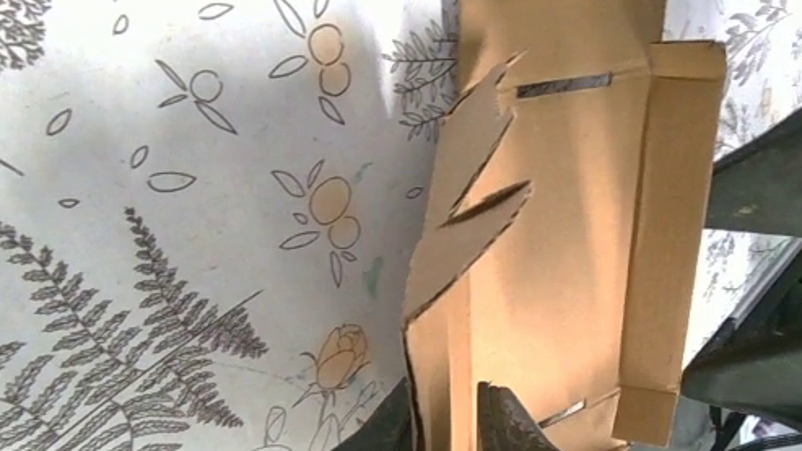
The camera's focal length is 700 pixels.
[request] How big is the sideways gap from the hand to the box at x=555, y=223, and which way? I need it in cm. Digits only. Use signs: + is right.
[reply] 3.1
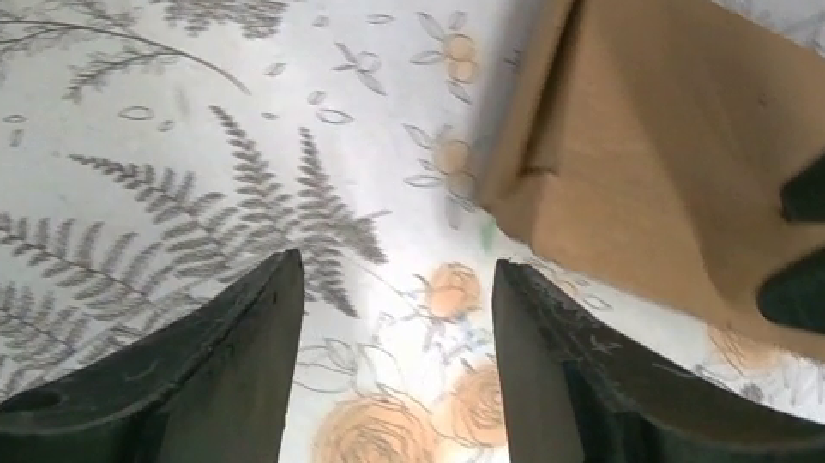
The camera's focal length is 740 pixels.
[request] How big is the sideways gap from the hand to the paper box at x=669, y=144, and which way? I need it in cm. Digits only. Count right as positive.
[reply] 8.0
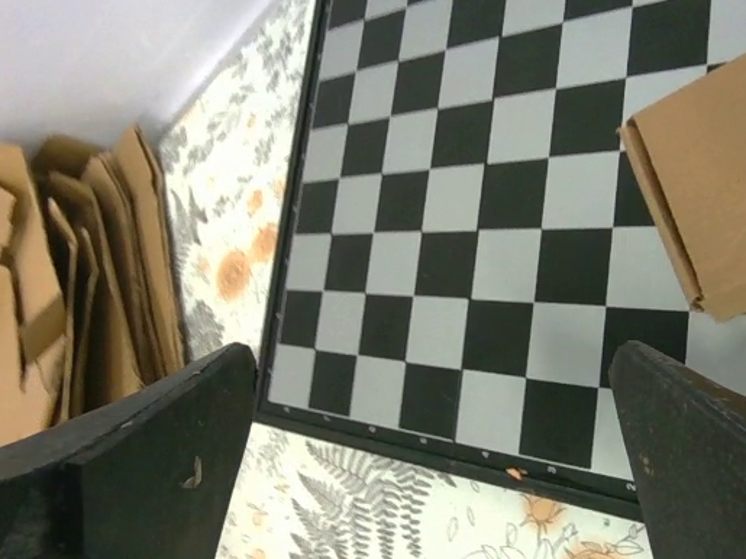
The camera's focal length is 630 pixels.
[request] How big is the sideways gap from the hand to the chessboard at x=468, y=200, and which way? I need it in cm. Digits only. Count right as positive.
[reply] 1.8
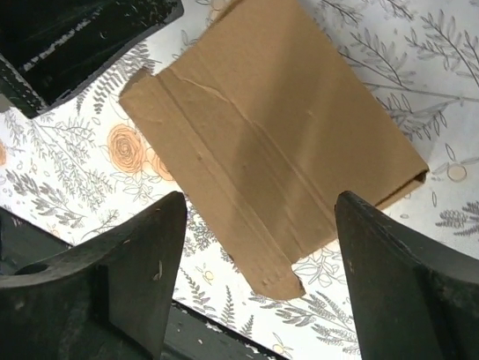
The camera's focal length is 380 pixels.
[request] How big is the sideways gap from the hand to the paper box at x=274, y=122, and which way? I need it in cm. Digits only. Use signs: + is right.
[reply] 0.7
